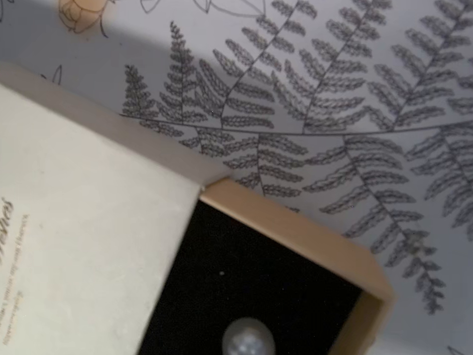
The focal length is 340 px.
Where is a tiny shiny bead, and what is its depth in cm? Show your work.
Location: (246, 341)
Edges: (222, 348), (275, 348)
Size in pixels = 275 − 222 = 53 px
Actual size ≈ 1.3 cm
Depth = focal length × actual size ÷ size in pixels = 340 × 1.3 ÷ 53 = 8.3 cm
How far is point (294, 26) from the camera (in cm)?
9.8
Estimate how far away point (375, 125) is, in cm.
9.7
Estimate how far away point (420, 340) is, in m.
0.104
